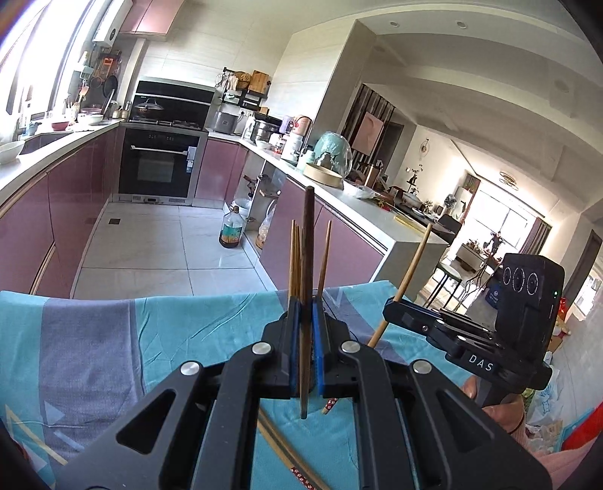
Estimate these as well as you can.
- Check: the surface at (296,140) nearer than 0.7 m to camera? Yes or no?
- no
- Depth estimate for the surface at (171,283), please. In m, please.
- ~1.25 m
- Could you check which is nearer to the camera, the surface at (456,94) or the surface at (381,75)?
- the surface at (456,94)
- Report the depth value at the surface at (251,150). In m, please.
- ~1.86 m
- What depth would a depth sensor at the camera report for the surface at (394,176)? In m, please.
- ~4.31 m
- Give me the depth of the surface at (160,302). In m, please.
- ~0.29 m
